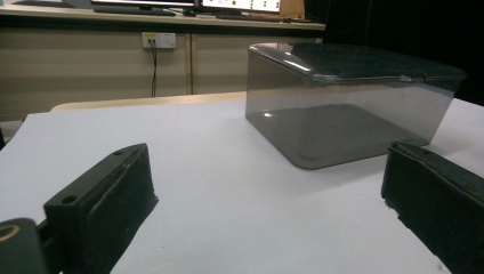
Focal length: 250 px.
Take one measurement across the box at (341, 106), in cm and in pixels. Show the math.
Real size ≈ 25.6 cm
Endpoints: (247, 106), (449, 106)
Apparent size = 449 − 247 = 202 px
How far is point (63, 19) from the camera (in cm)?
112.1
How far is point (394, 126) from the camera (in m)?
0.28
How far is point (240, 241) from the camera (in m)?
0.18
